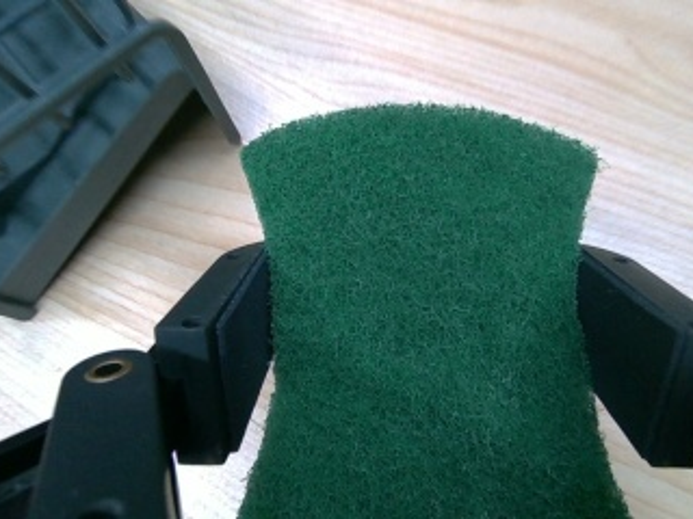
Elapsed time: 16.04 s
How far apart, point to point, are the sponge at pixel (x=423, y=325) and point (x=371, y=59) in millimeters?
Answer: 133
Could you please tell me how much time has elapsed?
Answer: 16.04 s
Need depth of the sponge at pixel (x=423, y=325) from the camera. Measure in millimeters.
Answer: 79
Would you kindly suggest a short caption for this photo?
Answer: Green scouring pad in a gripper
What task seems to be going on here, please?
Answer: Gripping and moving a scouring pad
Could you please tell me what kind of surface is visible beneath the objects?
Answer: A light wood-grain surface
